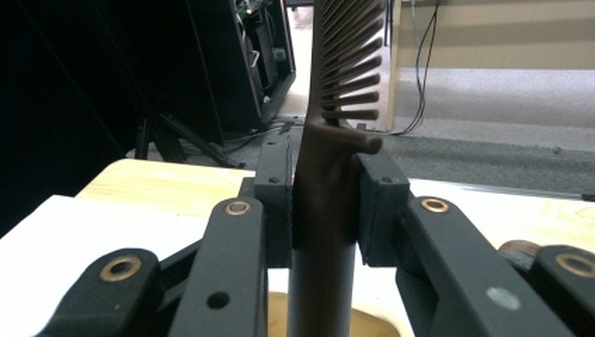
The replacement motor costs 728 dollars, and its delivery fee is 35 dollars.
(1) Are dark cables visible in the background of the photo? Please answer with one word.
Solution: Yes
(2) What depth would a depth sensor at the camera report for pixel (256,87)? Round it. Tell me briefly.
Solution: 1.45 meters from the camera.
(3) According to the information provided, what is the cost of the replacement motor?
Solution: The replacement motor costs 728 dollars.
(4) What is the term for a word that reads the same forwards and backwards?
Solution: A palindrome
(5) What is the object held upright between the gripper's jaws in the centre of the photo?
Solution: A dark brown comb
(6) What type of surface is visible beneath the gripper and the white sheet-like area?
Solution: A light-coloured wooden surface is visible beneath them.
